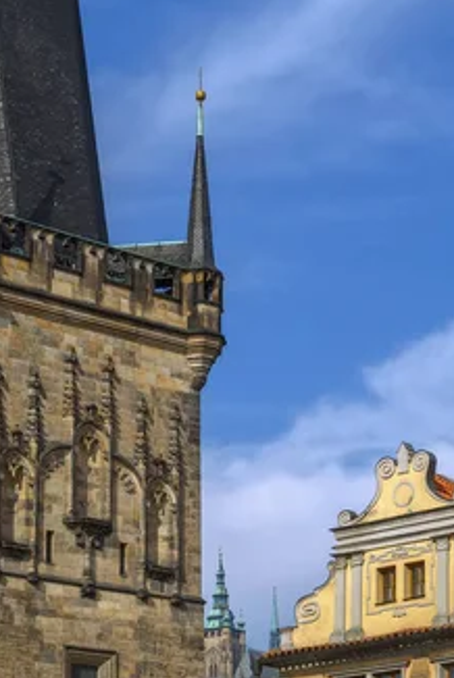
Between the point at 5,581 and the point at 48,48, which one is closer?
the point at 5,581

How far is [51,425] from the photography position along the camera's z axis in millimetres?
33380

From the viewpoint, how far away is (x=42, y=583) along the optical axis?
32.3 meters

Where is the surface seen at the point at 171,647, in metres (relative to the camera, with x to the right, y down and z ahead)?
(-1.04, 5.82, 34.00)

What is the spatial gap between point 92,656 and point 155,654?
4.93 ft

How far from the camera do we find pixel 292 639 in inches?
1244

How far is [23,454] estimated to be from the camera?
107ft

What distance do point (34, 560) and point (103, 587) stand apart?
1.66 meters

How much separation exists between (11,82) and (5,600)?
1084 cm

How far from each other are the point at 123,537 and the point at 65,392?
295 cm

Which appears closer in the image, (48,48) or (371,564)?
(371,564)

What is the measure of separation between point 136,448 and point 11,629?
4.70 metres

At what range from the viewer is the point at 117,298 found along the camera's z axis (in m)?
35.2

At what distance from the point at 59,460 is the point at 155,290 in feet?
15.0

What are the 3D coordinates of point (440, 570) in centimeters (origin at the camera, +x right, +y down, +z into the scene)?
(347, 377, 2938)

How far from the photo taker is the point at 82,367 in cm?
3428

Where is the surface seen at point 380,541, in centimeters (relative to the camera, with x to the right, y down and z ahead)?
(258, 343, 3052)

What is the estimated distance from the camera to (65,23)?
126 feet

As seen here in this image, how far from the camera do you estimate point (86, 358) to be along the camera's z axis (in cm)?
3441

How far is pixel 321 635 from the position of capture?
31.1 metres
